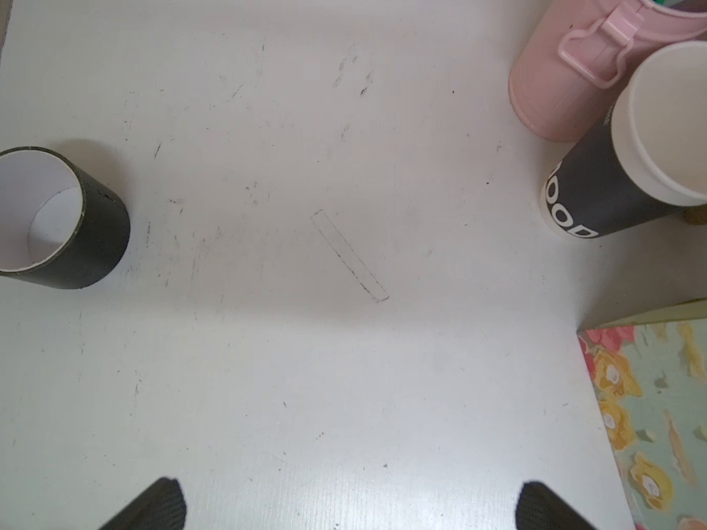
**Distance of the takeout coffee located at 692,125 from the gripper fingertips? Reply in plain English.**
The gap between the jaw tips and the takeout coffee located at 692,125 is about 25.9cm.

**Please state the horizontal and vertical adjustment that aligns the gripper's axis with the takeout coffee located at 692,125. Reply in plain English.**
In the end effector's frame, pointing the fingers straight at the takeout coffee located at 692,125 calls for a shift of 19.2cm to the right and 8.6cm up.

